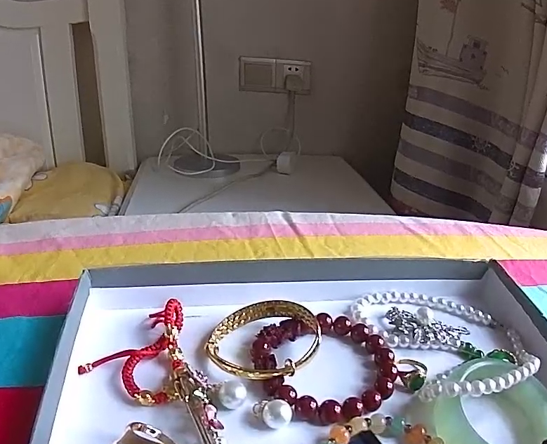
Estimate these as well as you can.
the surface at 430,391 depth value: 0.19 m
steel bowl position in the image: no steel bowl visible
the green stone located at 411,374 depth (from camera): 0.21 m
proximity winner the surface at 518,320 vs the surface at 149,403: the surface at 149,403
